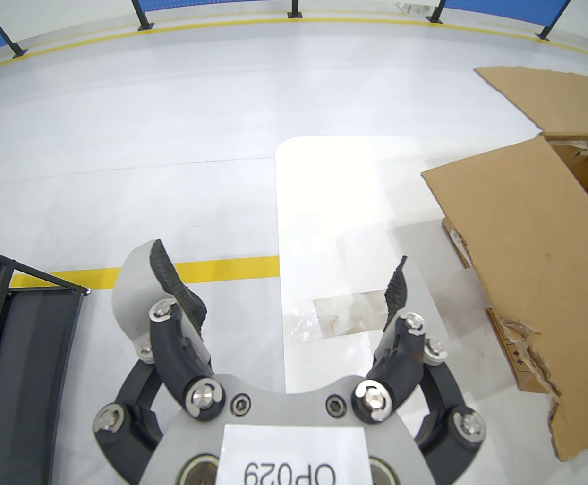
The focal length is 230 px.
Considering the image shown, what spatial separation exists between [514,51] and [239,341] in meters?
3.679

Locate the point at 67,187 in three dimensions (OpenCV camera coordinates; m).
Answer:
(-1.229, -0.301, 1.128)

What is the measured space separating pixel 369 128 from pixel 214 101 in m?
1.031

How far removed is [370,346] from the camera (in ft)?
0.837

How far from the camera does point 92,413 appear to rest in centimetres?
70.9

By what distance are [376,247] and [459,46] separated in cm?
292.5

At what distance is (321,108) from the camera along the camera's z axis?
1487 millimetres

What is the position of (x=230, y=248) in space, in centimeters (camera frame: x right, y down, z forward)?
(-28.8, 2.6, 101.4)

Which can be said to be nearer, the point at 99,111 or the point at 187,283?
the point at 187,283

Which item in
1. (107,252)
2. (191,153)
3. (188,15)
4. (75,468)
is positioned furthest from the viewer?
(188,15)

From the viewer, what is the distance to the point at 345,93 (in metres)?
1.573

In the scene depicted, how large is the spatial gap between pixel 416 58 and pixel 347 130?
1.204 m

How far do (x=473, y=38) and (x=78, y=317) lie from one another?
3.846 meters

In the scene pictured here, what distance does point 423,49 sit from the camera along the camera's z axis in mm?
1953

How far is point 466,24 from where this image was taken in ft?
7.514

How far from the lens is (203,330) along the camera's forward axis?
857 mm

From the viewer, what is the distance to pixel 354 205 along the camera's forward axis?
34.9 centimetres

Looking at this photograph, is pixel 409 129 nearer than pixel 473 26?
Yes

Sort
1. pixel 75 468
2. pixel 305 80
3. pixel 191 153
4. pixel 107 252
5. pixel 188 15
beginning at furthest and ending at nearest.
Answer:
pixel 188 15 > pixel 305 80 > pixel 191 153 > pixel 107 252 > pixel 75 468

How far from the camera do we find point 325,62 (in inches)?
69.04

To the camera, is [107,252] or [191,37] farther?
[191,37]

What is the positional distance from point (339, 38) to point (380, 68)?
542 mm

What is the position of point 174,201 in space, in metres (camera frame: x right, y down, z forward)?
(-0.605, -0.208, 1.114)
